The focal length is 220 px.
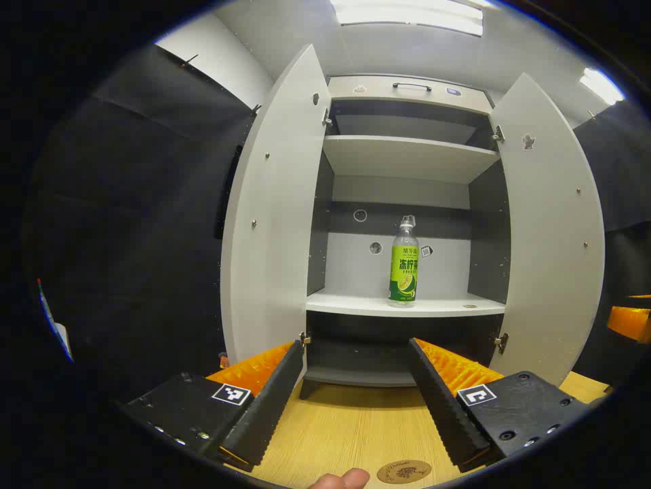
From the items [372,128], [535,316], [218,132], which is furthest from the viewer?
[218,132]

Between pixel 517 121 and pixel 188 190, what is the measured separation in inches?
43.48

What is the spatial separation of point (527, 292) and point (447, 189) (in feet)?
1.586

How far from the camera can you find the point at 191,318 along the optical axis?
2.484 ft

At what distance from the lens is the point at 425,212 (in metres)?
0.639

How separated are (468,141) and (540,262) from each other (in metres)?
0.550

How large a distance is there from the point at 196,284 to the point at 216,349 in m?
0.387

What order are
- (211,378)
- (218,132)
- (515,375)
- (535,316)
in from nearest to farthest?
(515,375) < (211,378) < (535,316) < (218,132)

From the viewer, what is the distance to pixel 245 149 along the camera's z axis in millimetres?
200

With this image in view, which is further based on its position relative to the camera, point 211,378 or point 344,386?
point 344,386

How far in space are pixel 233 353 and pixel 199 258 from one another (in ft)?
2.638

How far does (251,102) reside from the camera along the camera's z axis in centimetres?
138.9

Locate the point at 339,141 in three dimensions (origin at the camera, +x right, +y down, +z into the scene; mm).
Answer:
(26, -296, 494)

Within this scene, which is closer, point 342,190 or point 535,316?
point 535,316

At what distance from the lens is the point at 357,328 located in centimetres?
63.4

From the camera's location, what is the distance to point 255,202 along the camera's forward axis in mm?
228

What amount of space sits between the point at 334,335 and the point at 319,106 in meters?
0.731

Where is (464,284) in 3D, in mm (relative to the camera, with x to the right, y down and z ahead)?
(454, 151, 600)

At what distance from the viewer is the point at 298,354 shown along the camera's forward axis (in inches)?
5.70

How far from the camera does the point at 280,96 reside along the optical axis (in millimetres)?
225

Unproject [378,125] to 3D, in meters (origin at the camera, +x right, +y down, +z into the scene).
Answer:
(0.157, -0.441, 0.591)

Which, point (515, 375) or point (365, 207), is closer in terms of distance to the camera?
point (515, 375)

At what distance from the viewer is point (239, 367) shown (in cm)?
10.4
